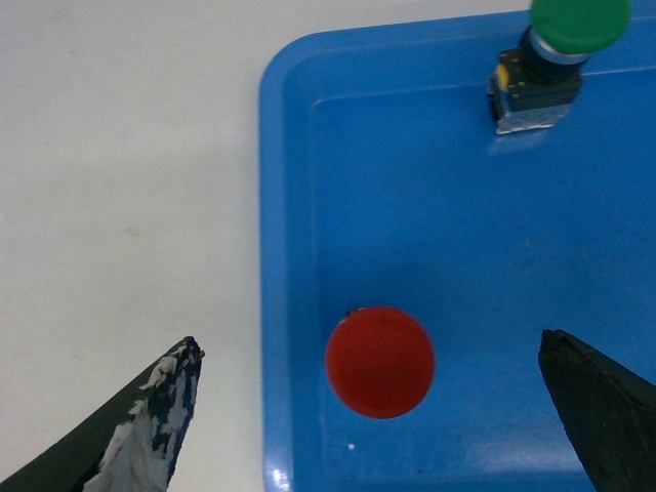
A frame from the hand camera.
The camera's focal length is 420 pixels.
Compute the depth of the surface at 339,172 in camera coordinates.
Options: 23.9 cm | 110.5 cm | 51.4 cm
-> 23.9 cm
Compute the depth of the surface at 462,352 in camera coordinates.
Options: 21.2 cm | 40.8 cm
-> 21.2 cm
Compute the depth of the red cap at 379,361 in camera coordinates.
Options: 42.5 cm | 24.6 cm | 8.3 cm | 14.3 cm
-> 14.3 cm
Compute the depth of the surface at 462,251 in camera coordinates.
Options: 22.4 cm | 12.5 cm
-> 22.4 cm
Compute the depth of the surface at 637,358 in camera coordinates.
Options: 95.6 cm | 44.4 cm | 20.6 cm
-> 20.6 cm
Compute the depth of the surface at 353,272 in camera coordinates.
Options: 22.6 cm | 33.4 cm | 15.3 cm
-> 22.6 cm
